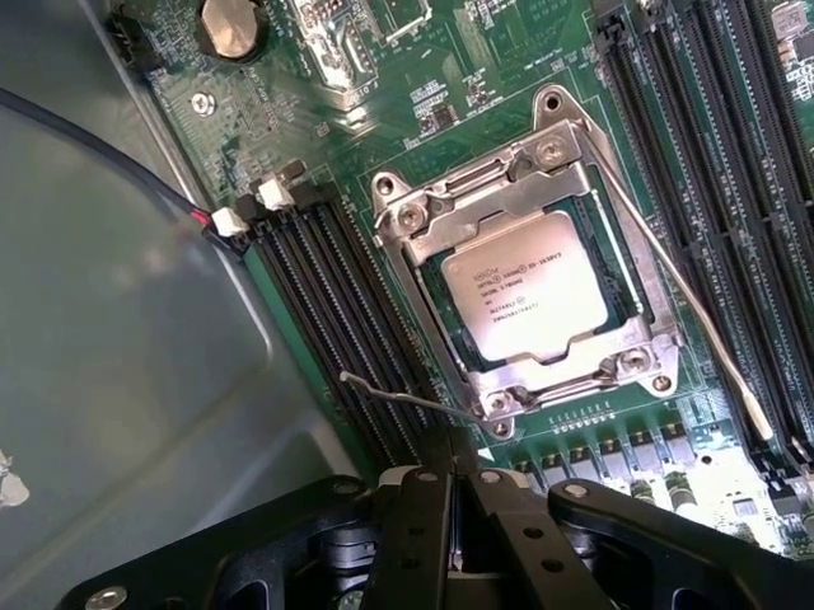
How far away does the green motherboard seen at (346, 92) sit from the point where this was shot? A rough figure will do.
Answer: 16 centimetres
What width must the gripper clear to close on the processor socket seen at (524, 286)? A rough figure will do.
Answer: 4 centimetres
